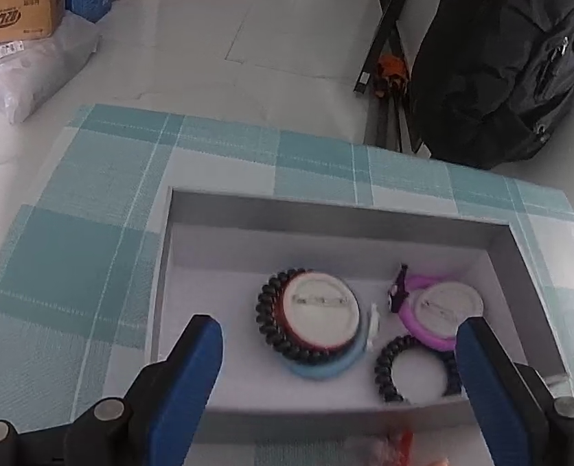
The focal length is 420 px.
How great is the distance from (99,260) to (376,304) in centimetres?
15.7

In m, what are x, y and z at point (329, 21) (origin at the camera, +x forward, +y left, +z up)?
(1.464, -0.145, 0.803)

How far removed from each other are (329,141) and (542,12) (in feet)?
0.997

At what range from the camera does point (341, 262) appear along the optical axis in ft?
0.756

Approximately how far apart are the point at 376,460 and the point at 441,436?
4.5 centimetres

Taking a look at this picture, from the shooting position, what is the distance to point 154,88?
1.002 metres

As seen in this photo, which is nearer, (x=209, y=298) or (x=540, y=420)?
(x=540, y=420)

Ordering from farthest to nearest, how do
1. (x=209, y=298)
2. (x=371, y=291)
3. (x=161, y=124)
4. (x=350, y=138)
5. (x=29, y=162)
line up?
(x=350, y=138), (x=29, y=162), (x=161, y=124), (x=371, y=291), (x=209, y=298)

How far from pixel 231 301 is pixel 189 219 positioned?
0.165 ft

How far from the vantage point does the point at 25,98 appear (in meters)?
0.792

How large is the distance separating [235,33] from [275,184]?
1.160 m

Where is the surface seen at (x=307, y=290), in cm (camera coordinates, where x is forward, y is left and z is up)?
(21.2, -1.0, -2.9)

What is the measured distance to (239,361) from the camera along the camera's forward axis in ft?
0.660

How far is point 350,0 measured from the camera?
1.668 m

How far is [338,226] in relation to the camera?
0.685ft

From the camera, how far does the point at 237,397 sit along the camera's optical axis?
7.46 inches

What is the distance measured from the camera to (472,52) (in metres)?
0.461

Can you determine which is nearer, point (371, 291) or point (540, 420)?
point (540, 420)

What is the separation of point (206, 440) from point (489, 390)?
13.0 cm

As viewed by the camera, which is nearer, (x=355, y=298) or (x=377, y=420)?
(x=377, y=420)

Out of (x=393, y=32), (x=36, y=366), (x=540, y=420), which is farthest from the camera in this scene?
(x=393, y=32)

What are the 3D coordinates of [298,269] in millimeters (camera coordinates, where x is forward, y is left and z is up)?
(222, -6, -19)

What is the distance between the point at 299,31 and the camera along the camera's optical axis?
135.5 centimetres
